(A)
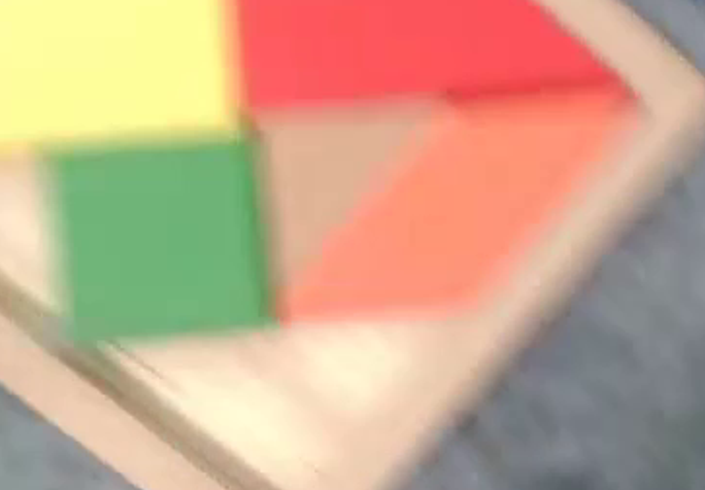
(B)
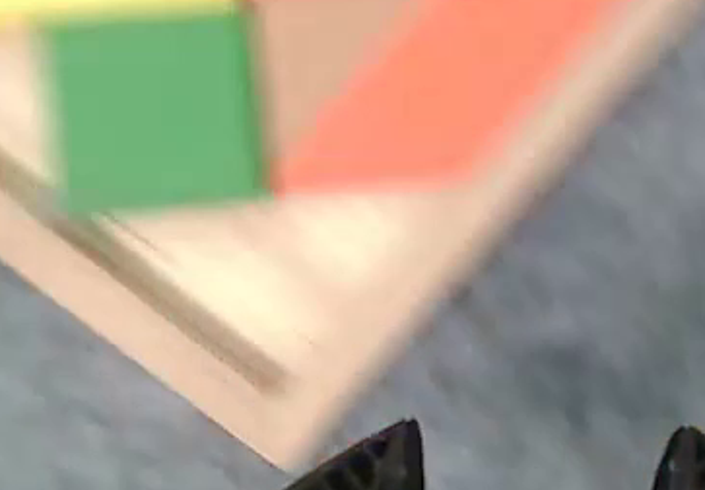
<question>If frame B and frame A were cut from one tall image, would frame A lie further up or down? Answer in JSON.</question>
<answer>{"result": "up"}</answer>
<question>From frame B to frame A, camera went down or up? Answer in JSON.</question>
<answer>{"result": "up"}</answer>
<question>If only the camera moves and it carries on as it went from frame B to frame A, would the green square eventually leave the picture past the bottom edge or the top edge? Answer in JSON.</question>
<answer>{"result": "the bottom edge"}</answer>
